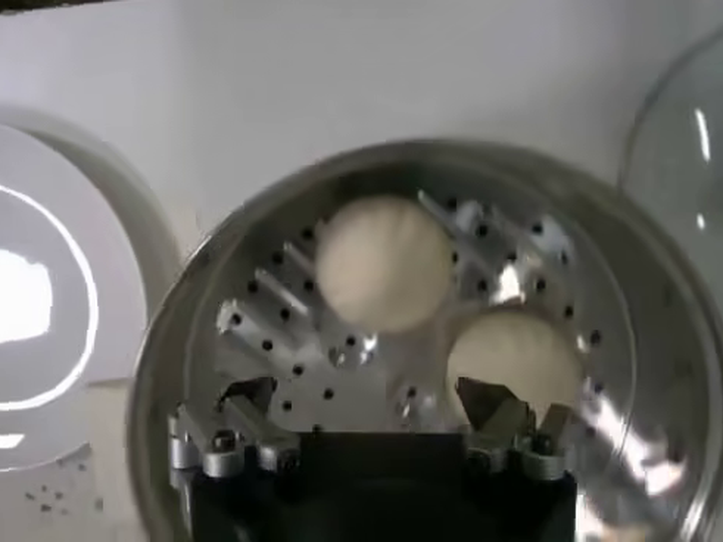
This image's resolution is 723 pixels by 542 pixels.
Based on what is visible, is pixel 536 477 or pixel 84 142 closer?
pixel 536 477

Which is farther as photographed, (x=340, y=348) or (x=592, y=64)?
(x=592, y=64)

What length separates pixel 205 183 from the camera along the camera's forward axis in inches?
16.49

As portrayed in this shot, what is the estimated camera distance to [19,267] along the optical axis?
0.420m

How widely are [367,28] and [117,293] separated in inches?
12.33

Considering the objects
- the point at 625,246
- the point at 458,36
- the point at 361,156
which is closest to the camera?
the point at 361,156

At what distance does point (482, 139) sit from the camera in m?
0.422

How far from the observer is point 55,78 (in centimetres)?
39.7

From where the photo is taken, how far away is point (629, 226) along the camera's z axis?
0.221 m

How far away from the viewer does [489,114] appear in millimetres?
419

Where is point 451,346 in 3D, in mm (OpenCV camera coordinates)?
(55, 47, 299)

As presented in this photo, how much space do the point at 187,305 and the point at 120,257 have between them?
7.78 inches

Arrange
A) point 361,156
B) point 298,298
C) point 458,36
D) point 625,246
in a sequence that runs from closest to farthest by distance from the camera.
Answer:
1. point 361,156
2. point 625,246
3. point 298,298
4. point 458,36

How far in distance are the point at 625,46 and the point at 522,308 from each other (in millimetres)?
273

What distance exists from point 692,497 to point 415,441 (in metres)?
0.187

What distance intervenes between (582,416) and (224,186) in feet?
1.079

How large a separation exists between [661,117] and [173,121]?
42.3 cm

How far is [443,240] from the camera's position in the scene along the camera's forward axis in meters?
0.258

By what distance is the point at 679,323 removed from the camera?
0.251m

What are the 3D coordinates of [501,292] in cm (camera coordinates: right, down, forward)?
(8.4, 1.3, 29.5)

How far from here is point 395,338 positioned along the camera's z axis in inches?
11.68

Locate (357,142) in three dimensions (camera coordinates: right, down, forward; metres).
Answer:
(-0.004, -0.111, 0.418)

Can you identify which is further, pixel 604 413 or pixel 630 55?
pixel 630 55
